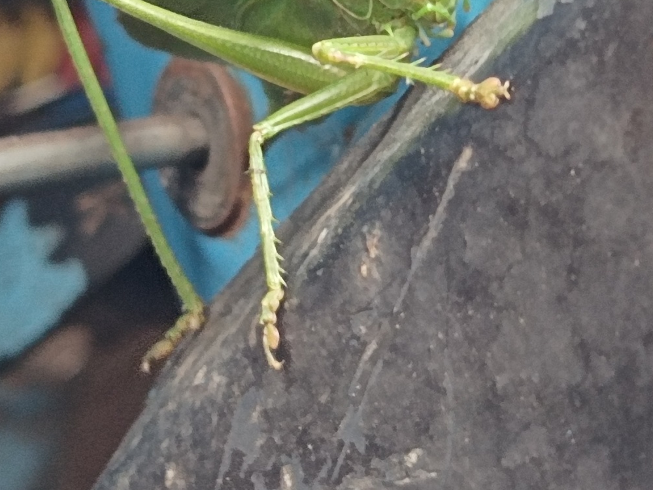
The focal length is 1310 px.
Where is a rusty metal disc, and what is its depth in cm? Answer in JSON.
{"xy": [225, 144], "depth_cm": 18.5}
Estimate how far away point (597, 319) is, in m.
0.118
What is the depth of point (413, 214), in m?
0.125
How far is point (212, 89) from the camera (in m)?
0.187
